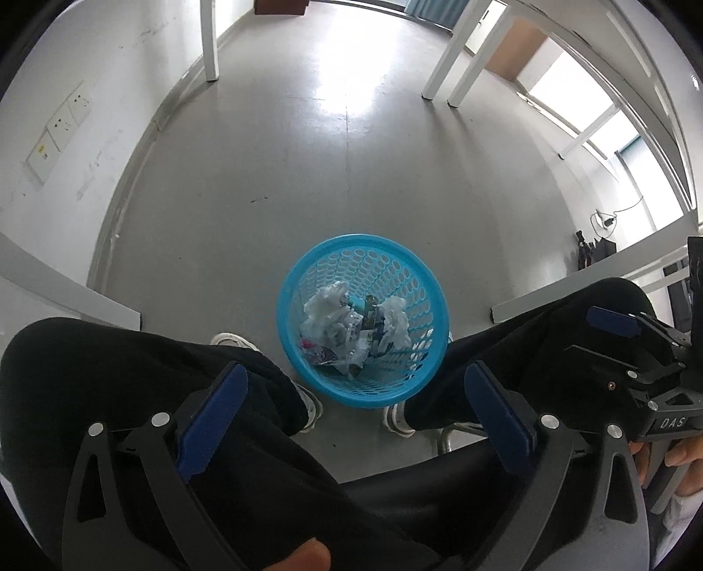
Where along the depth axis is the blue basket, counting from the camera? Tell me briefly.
Close to 53.6cm.
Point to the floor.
(334, 176)
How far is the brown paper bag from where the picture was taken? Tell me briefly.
This image doesn't seem to have a brown paper bag in it.
